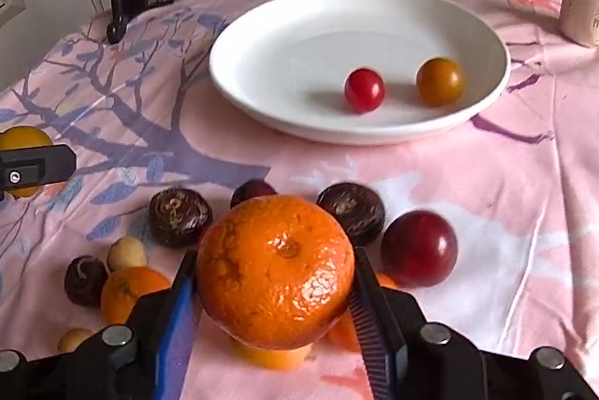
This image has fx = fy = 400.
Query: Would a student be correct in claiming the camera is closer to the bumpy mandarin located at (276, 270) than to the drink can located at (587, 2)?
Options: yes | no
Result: yes
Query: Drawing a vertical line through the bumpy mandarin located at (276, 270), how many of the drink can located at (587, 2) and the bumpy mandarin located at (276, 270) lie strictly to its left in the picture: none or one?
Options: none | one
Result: none
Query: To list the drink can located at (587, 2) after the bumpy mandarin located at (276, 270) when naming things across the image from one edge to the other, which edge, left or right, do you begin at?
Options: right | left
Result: left
